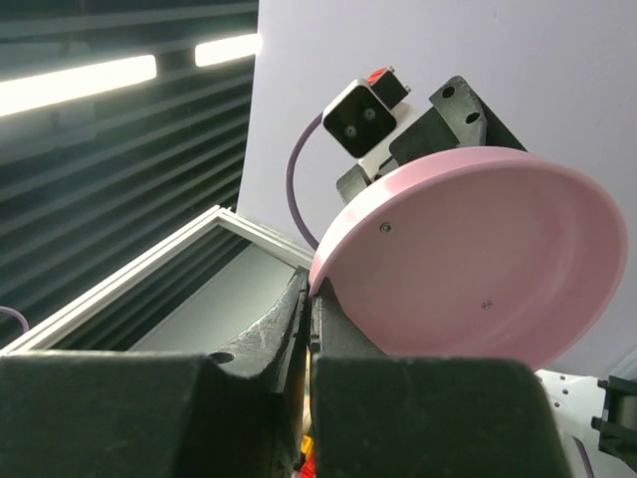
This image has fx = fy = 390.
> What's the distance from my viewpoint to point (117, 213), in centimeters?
approximately 262.7 cm
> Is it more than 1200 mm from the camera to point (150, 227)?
yes
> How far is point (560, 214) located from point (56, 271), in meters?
approximately 2.867 m
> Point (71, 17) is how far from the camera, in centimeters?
approximately 179.4 cm
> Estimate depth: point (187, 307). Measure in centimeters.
approximately 308.3 cm
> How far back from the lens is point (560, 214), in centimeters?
approximately 13.7 cm
